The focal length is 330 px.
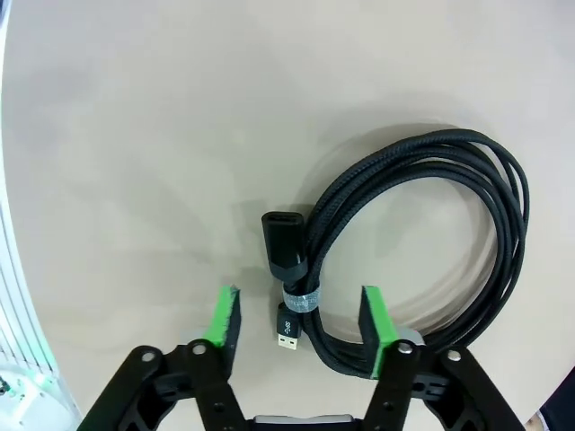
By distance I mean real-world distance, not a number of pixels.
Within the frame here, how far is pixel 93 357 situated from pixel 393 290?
0.215 meters

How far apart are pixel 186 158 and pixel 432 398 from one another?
141mm

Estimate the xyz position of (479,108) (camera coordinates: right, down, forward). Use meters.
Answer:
(0.099, -0.059, 0.140)

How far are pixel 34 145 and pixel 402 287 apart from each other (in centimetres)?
22.4

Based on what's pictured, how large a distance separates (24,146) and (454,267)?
25.9cm

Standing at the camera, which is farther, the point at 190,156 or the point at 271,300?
the point at 271,300

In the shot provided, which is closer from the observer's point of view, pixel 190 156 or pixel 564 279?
pixel 190 156

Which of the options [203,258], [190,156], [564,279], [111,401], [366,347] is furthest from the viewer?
[564,279]

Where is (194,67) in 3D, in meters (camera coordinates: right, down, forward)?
(-0.041, -0.067, 0.126)

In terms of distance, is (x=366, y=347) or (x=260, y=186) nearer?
(x=366, y=347)

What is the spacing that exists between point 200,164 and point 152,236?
0.155 feet

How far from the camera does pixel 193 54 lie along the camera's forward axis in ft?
0.404

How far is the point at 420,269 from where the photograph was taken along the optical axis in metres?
0.178

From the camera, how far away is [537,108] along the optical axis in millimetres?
140

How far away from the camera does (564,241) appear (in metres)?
0.182

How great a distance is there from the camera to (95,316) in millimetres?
178

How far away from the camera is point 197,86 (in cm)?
12.9

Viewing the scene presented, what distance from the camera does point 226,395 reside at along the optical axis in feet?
0.257

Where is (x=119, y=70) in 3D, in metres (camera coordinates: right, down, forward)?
(-0.077, -0.070, 0.122)

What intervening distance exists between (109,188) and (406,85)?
153mm

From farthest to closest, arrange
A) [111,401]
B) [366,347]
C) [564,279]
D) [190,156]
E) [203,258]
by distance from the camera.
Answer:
1. [564,279]
2. [203,258]
3. [190,156]
4. [366,347]
5. [111,401]

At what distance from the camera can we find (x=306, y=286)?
0.511 ft

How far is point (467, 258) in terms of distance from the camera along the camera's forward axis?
178 mm
